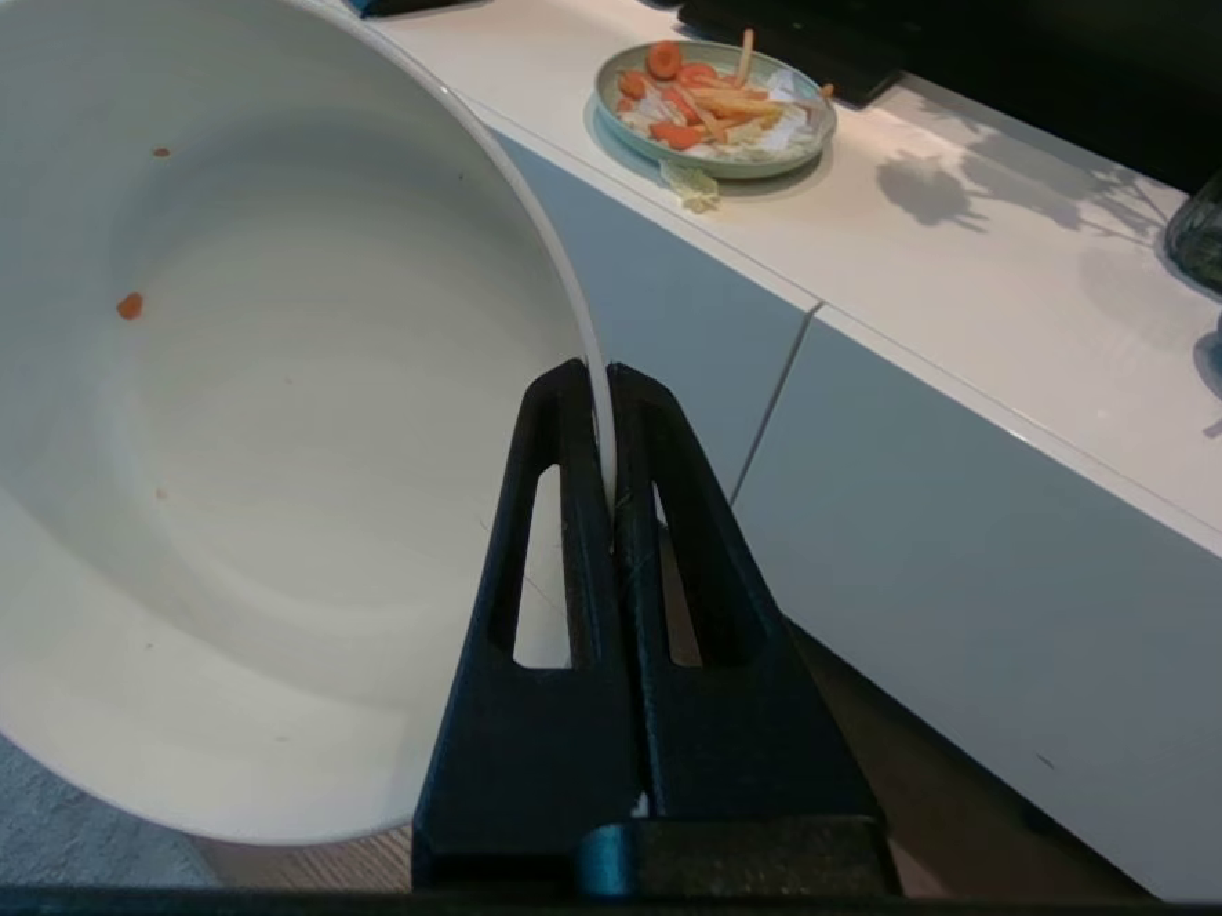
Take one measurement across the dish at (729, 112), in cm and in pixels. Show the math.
Actual size ≈ 19.6 cm
Endpoints: (597, 74), (828, 141)
Size in pixels = √((828 − 597)² + (141 − 74)²) = 241 px
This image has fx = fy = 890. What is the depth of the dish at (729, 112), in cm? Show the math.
Distance = focal length × actual size ÷ size in pixels = 890 × 19.6 ÷ 241 = 72.4 cm
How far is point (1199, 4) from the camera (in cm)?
68.7
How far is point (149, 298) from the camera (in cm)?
17.0
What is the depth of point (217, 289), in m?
0.170
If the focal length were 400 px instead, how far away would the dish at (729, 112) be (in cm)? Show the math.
Distance = focal length × actual size ÷ size in pixels = 400 × 19.6 ÷ 241 = 32.5 cm
